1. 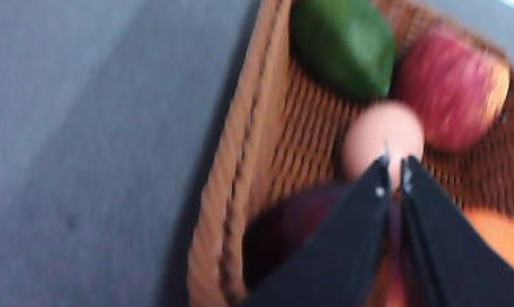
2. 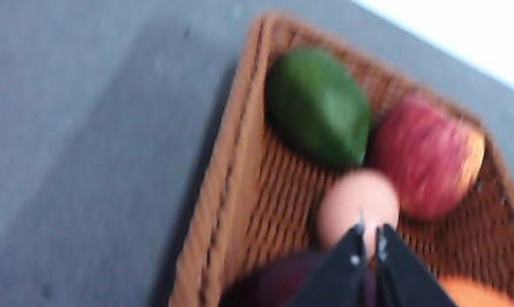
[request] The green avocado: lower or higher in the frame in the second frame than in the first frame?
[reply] lower
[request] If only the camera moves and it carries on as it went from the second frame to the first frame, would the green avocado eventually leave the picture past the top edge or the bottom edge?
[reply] the top edge
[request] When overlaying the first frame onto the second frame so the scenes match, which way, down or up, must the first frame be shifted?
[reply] down
